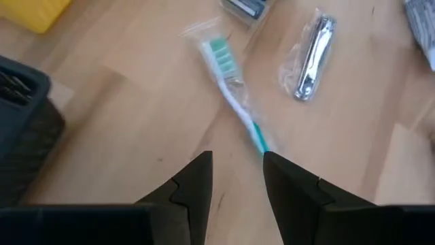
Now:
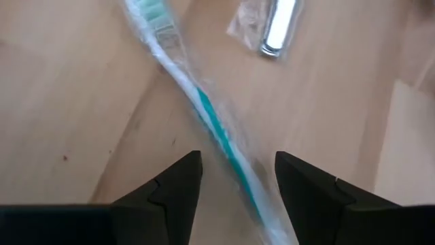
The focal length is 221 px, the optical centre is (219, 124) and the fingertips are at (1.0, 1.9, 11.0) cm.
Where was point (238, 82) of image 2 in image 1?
[279, 117]
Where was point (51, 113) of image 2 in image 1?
[153, 129]
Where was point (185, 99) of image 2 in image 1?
[242, 126]
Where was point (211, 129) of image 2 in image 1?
[260, 150]
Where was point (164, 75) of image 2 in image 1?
[227, 109]
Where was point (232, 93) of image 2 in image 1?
[275, 125]
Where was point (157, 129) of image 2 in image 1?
[220, 146]
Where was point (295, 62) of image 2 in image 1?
[319, 104]
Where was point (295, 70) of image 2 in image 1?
[319, 110]
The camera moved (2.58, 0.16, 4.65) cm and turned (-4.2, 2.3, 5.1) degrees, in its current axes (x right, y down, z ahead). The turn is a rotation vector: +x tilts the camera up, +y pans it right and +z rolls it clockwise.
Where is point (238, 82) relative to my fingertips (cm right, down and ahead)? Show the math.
Match in image 1: (279, 117)
Lens distortion: small
Corrected for the turn = (279, 117) rotated by (4.2, -2.3, -5.1) degrees = (268, 96)
Parallax in x = 268 - 238 = 30 px
Pixels from centre = 268 - 219 = 49 px
Depth = (focal length * move right - pixels from centre * move ahead) / parallax = (221 * 2.58 - 49 * 4.65) / 30 = (570.18 - 227.85) / 30 = 342.33 / 30 = 11.4 cm
Right of the camera = (x - centre x) * depth / focal length = (238 - 219) * 11.4 / 221 = 1.0 cm
Down from the camera = (y - centre y) * depth / focal length = (82 - 124) * 11.4 / 221 = -2.2 cm
Offset = (right, down, depth) - fingertips = (1.0, -2.2, 11.4) - (1.0, 1.9, 11.0) = (0.0, -4.1, 0.4) cm
Between the fingers? no
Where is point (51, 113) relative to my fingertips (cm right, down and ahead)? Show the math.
Match in image 1: (153, 129)
Lens distortion: small
Corrected for the turn = (153, 129) rotated by (4.2, -2.3, -5.1) degrees = (143, 119)
Parallax in x = 143 - 51 = 92 px
Pixels from centre = 143 - 219 = -76 px
Depth = (focal length * move right - pixels from centre * move ahead) / parallax = (221 * 2.58 - (-76) * 4.65) / 92 = (570.18 - (-353.4)) / 92 = 923.58 / 92 = 10.0 cm
Right of the camera = (x - centre x) * depth / focal length = (51 - 219) * 10.0 / 221 = -7.6 cm
Down from the camera = (y - centre y) * depth / focal length = (113 - 124) * 10.0 / 221 = -0.5 cm
Offset = (right, down, depth) - fingertips = (-7.6, -0.5, 10.0) - (1.0, 1.9, 11.0) = (-8.6, -2.4, -1.0) cm
Between the fingers? no
